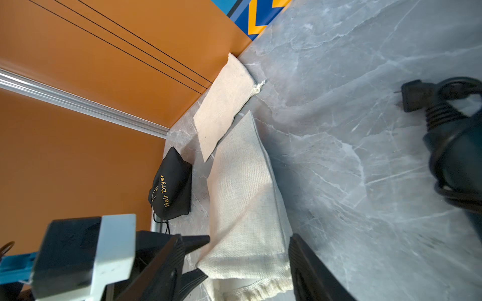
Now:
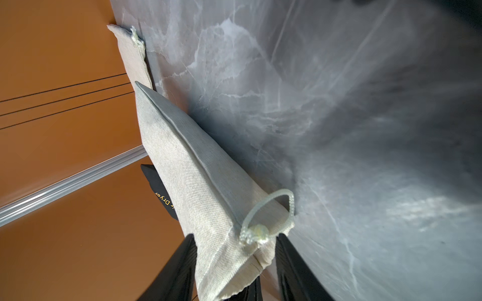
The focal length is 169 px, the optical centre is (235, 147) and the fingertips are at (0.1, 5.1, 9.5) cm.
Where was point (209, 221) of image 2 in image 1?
[263, 233]
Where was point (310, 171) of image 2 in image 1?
[350, 255]
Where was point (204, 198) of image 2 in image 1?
[269, 219]
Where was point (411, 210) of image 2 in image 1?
out of view
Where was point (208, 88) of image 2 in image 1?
[299, 156]
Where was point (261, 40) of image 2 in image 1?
[366, 171]
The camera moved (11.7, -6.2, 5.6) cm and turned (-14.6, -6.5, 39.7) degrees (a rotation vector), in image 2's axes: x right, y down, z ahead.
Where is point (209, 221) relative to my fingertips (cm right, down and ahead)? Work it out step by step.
Same point in image 1: (263, 233)
Lens distortion: small
Without the rotation = (263, 233) rotated by (14.6, 6.5, -39.7) degrees = (313, 148)
Disparity in x = 313 - 209 = 104 px
Pixels from centre = 313 - 235 = 78 px
Depth = (focal length * move right - pixels from centre * move ahead) / disparity = (169 * 11.7 - 78 * 5.6) / 104 = (1977.3 - 436.8) / 104 = 1540.5 / 104 = 14.8 cm
Right of the camera: about -2.3 cm
Down from the camera: about 6.1 cm
Offset = (right, down, depth) - fingertips = (-2.3, 6.1, 14.8) - (0.1, 5.1, 9.5) = (-2.4, 1.0, 5.3) cm
Between the fingers? no
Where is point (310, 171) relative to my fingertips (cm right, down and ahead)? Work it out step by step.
Same point in image 1: (350, 255)
Lens distortion: small
Without the rotation = (350, 255) rotated by (14.6, 6.5, -39.7) degrees = (402, 109)
Disparity in x = 402 - 310 = 92 px
Pixels from centre = 402 - 235 = 167 px
Depth = (focal length * move right - pixels from centre * move ahead) / disparity = (169 * 11.7 - 167 * 5.6) / 92 = (1977.3 - 935.2) / 92 = 1042.1 / 92 = 11.3 cm
Right of the camera = (x - centre x) * depth / focal length = (310 - 235) * 11.3 / 169 = 5.0 cm
Down from the camera = (y - centre y) * depth / focal length = (171 - 147) * 11.3 / 169 = 1.6 cm
Offset = (right, down, depth) - fingertips = (5.0, 1.6, 11.3) - (0.1, 5.1, 9.5) = (4.9, -3.5, 1.8) cm
Between the fingers? no
